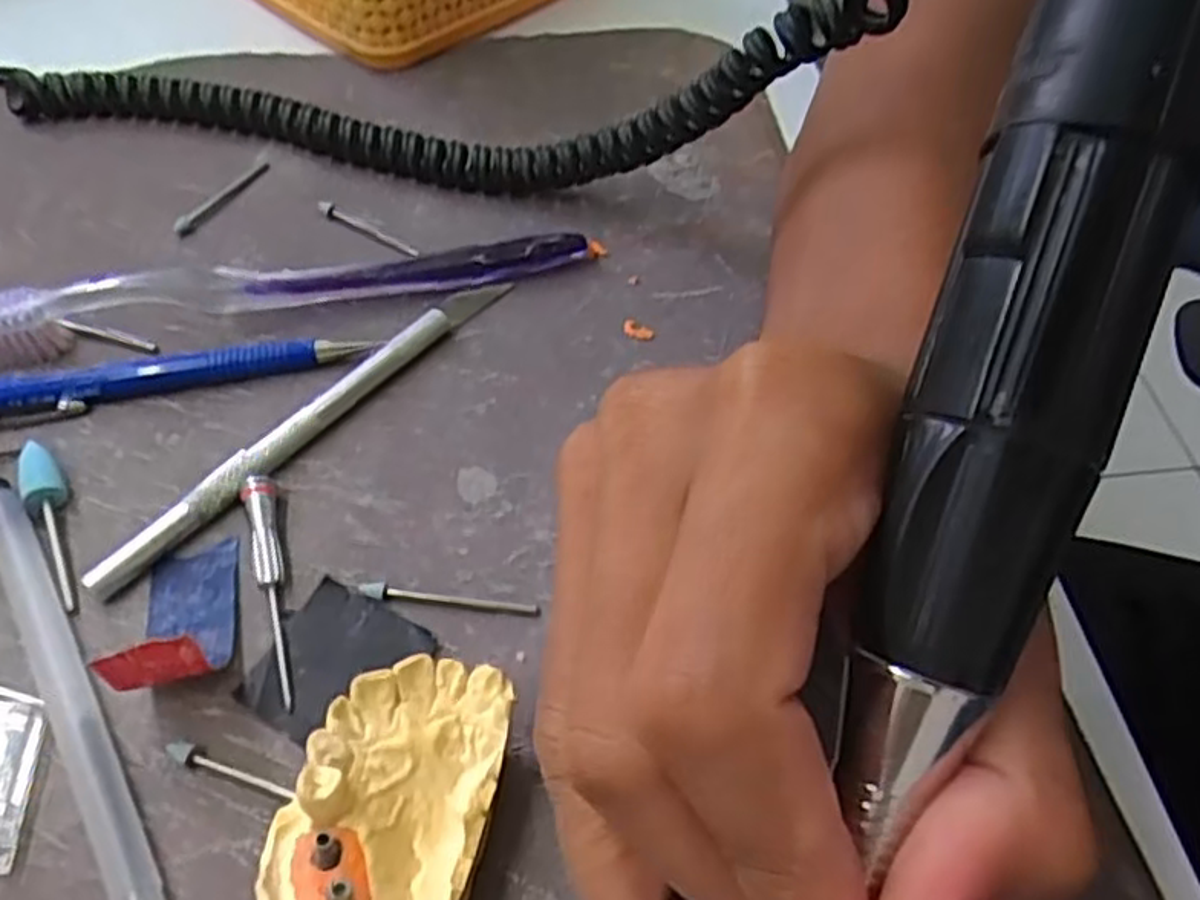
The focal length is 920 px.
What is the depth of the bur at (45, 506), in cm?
22.6
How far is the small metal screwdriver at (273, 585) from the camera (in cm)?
21.7
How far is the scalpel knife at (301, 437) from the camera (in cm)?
24.7
